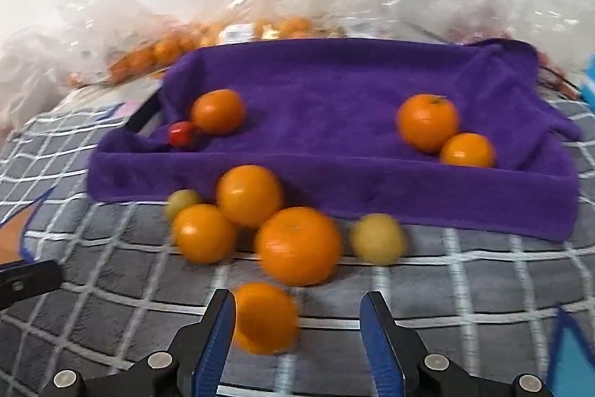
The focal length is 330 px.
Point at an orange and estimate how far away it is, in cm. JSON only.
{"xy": [297, 245], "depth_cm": 15.0}
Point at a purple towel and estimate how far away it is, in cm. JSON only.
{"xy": [321, 101], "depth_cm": 27.6}
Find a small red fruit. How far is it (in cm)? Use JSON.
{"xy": [182, 132], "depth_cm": 23.5}
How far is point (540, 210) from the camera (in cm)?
15.1
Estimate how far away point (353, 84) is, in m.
0.29
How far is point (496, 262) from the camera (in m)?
0.15
